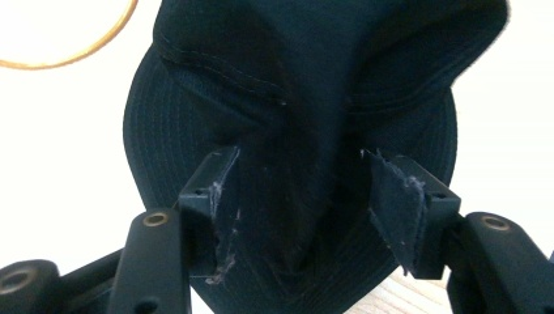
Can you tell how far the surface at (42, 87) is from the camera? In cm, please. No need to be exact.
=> It's roughly 23 cm from the lens.
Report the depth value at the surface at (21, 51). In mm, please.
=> Roughly 236 mm.
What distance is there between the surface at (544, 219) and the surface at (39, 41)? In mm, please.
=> Around 441 mm.
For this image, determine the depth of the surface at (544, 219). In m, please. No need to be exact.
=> About 0.23 m.
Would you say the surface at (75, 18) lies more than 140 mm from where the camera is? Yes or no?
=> yes
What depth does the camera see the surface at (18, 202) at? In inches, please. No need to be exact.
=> It's 8 in away.
